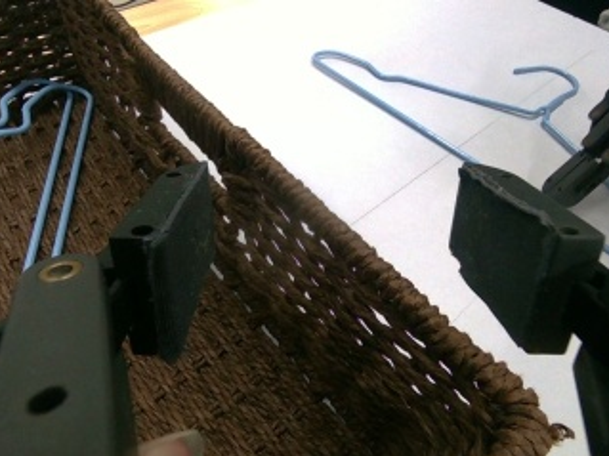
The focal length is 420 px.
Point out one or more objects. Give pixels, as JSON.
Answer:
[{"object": "table hanger", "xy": [438, 90]}]

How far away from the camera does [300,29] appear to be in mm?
445

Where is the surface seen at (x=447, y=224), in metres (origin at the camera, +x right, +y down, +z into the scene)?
(0.103, -0.003, 0.297)

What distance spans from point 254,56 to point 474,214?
357 millimetres

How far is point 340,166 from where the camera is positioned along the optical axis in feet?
1.059

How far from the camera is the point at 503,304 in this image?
3.66 inches

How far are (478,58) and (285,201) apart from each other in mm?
378

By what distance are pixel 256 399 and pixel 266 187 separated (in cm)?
11.4

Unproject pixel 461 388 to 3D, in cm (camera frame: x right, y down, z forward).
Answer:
(4.7, 4.8, 12.2)

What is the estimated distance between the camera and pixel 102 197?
0.282 meters

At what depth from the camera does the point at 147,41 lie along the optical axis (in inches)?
16.02

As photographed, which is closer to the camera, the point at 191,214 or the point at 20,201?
the point at 191,214

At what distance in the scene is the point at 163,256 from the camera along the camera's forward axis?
0.079 metres

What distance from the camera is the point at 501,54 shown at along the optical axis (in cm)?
44.5

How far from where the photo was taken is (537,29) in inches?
19.02

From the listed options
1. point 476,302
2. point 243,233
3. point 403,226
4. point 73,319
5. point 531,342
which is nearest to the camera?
point 73,319

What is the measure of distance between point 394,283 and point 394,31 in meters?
0.410

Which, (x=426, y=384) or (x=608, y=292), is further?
(x=426, y=384)
